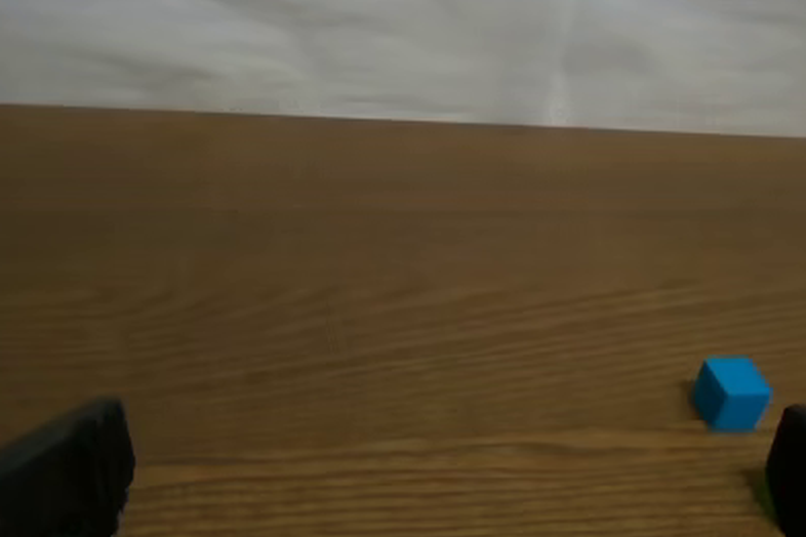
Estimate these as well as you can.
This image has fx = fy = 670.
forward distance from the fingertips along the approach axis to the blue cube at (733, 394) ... 20 cm
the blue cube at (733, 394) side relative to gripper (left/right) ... right
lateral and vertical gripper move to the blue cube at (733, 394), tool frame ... right: 14 cm, down: 16 cm
